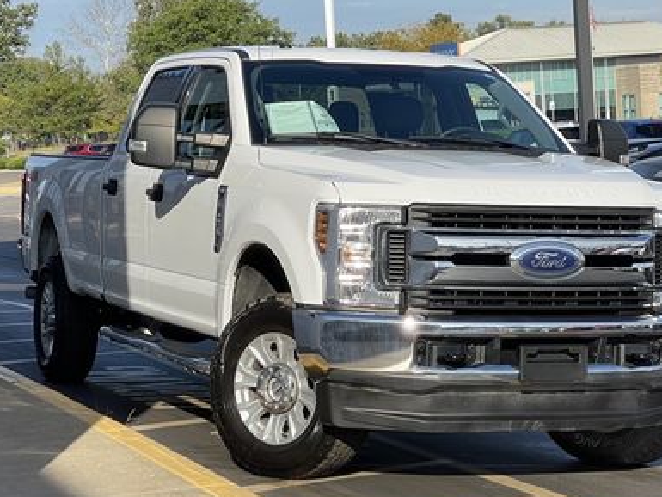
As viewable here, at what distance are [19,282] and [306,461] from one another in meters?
14.9

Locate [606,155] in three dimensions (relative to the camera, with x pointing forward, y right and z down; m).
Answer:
(8.52, 1.60, -0.54)

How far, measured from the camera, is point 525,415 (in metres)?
6.76

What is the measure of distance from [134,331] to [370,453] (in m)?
2.23

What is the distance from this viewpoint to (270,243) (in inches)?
288

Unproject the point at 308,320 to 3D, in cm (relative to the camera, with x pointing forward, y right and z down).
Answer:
(685, -10, 34)

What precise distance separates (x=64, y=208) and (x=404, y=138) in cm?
342

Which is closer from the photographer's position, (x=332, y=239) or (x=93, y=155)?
(x=332, y=239)

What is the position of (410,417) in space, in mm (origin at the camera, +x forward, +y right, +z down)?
(6699, 360, 766)

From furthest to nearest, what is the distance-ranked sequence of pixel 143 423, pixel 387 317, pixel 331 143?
pixel 143 423 > pixel 331 143 > pixel 387 317

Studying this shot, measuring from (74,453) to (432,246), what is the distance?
8.67ft

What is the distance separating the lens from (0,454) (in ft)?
27.3

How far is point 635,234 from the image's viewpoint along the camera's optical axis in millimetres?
7022

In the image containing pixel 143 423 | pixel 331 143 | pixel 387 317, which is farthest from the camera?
pixel 143 423

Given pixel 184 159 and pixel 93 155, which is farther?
pixel 93 155

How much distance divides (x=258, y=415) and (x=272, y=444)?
18 cm

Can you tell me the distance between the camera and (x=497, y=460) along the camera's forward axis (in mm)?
8240

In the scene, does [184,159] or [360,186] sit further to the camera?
[184,159]

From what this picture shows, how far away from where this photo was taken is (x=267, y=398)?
24.2 feet

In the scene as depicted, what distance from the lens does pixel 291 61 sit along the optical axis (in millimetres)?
8669

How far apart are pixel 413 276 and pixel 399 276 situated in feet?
0.21

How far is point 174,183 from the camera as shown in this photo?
343 inches

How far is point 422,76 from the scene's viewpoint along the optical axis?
879 cm
